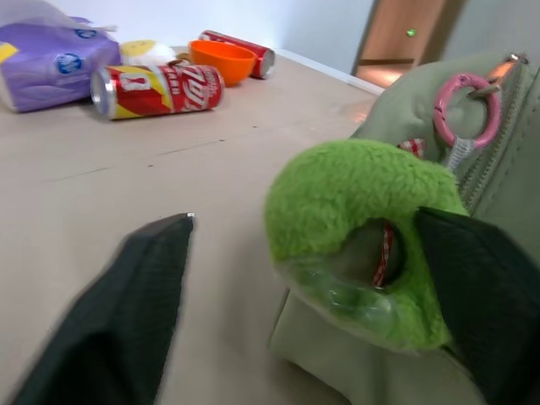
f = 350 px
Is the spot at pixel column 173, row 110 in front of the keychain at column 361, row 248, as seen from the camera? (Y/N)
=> N
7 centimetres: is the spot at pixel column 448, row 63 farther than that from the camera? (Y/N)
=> Y
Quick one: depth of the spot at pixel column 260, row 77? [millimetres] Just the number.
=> 624
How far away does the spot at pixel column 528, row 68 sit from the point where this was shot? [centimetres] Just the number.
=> 13.1
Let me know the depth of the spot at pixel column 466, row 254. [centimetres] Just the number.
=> 7.5
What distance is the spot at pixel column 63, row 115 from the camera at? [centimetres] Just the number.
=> 36.2
